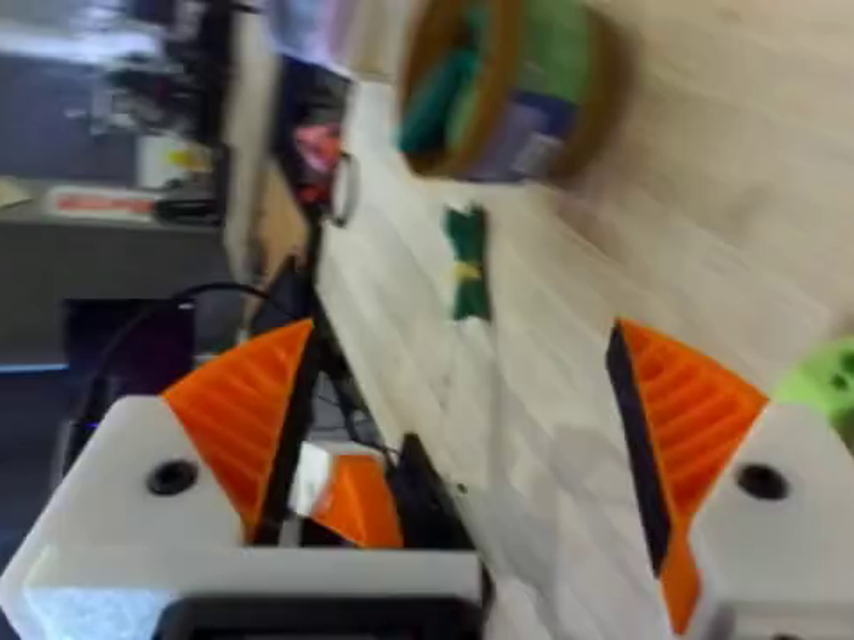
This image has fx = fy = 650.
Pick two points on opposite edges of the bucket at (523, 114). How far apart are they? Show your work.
Real size ~ 15.2 cm
Edges: (399, 91), (616, 91)
Size in the image = 616 - 399 = 217 px
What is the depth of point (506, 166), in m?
0.41
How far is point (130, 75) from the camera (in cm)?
340.6
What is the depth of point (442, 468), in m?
0.61
